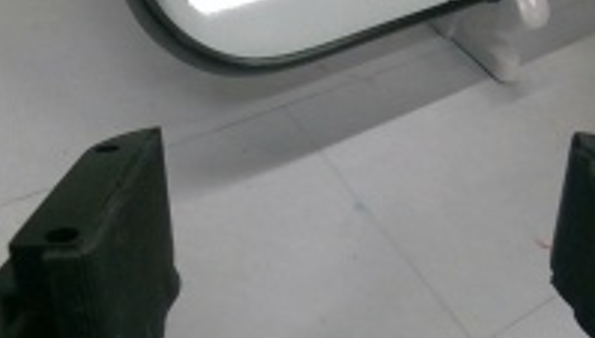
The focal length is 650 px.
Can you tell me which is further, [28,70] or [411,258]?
[28,70]

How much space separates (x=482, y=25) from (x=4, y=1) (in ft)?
0.511

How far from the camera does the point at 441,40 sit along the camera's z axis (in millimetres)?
235

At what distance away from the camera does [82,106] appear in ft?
0.636

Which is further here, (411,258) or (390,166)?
(390,166)

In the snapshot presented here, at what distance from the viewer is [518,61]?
0.729ft

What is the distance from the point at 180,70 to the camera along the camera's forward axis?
209 mm

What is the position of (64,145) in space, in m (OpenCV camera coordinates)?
(-0.064, -0.006, 0.184)

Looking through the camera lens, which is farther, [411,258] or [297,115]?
[297,115]

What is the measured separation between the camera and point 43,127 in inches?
7.36

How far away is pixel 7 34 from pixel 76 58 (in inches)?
0.92

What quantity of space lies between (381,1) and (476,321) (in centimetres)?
9.1

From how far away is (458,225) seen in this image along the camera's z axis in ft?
0.595

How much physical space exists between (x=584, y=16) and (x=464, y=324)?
15.6 centimetres

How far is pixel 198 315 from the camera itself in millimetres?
153

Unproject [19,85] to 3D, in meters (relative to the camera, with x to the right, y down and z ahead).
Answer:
(-0.081, -0.024, 0.197)

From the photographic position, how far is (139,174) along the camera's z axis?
99 millimetres

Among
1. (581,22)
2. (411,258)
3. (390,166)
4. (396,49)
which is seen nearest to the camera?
(411,258)

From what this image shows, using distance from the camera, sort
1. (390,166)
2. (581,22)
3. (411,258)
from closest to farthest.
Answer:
1. (411,258)
2. (390,166)
3. (581,22)

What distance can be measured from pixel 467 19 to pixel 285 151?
0.268ft

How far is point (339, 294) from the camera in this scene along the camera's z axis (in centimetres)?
16.2

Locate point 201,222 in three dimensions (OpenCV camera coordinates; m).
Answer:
(-0.025, 0.014, 0.172)

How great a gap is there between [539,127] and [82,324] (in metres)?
0.173
